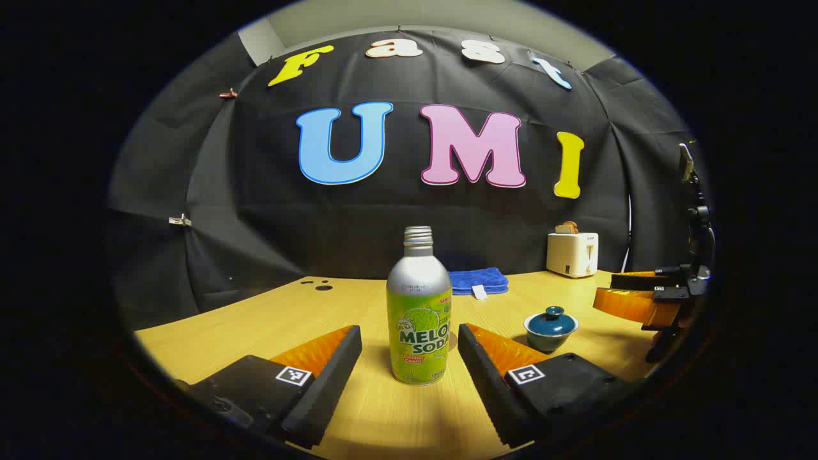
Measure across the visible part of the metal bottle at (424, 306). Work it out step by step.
Physical size ≈ 6.0 cm
Edges: (386, 306), (451, 306)
Size in the image = 451 - 386 = 65 px
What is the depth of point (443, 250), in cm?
64.8
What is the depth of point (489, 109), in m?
0.548
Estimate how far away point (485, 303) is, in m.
0.436
